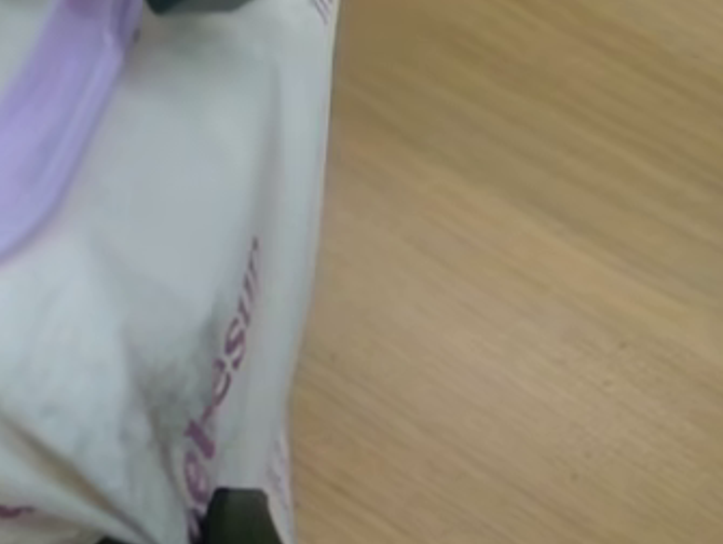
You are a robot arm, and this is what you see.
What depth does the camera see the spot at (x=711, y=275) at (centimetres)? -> Around 24.9 centimetres.
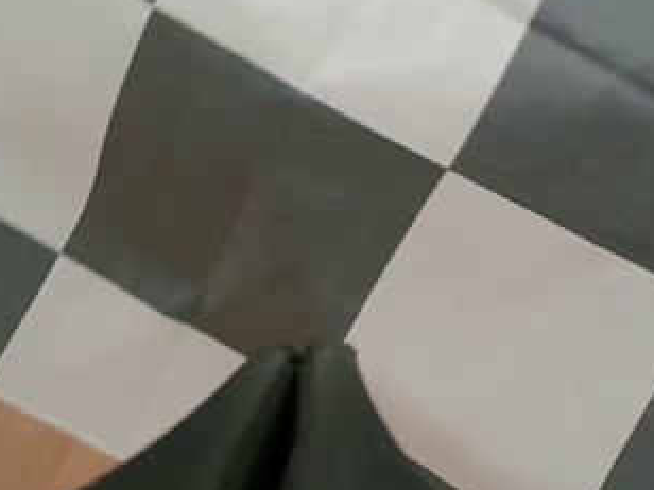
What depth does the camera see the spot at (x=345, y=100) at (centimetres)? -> Around 39.1 centimetres.
